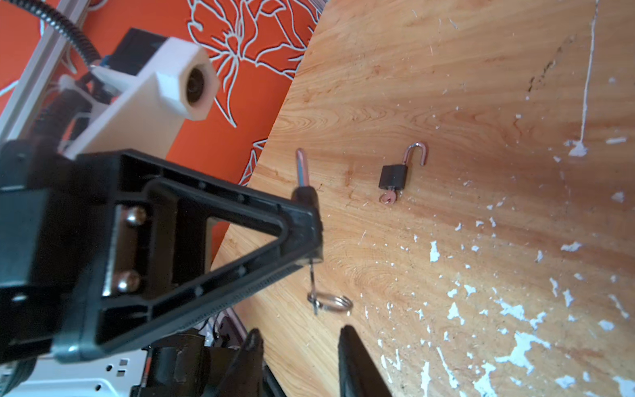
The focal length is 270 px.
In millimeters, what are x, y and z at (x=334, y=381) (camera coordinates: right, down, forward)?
(18, 193, 319)

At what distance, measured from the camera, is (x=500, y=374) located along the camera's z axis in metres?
0.22

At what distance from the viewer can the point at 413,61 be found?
401 mm

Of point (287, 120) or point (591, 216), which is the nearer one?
point (591, 216)

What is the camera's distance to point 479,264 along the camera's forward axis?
0.846 ft

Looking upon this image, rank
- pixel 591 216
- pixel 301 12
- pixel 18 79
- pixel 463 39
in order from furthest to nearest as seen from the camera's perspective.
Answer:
pixel 301 12
pixel 18 79
pixel 463 39
pixel 591 216

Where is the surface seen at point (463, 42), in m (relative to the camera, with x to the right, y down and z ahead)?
(0.185, -0.187, 0.351)

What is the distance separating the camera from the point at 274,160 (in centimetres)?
60.3

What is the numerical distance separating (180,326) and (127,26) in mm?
638

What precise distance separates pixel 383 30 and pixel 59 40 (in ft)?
1.88

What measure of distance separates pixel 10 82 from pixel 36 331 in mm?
601

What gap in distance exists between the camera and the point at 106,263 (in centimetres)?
8.5

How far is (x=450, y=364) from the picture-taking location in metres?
0.25

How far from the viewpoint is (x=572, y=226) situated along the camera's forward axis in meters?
0.22

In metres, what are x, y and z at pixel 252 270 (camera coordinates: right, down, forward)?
(-0.024, 0.025, 0.099)

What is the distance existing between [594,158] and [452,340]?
0.586ft

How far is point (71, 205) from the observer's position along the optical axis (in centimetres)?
8.5

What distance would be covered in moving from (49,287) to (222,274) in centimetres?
5.0

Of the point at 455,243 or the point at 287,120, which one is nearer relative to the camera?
the point at 455,243

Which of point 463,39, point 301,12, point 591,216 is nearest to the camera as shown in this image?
point 591,216

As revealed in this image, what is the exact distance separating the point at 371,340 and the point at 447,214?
0.493 feet

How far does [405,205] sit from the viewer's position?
331 millimetres

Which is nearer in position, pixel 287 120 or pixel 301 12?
pixel 287 120
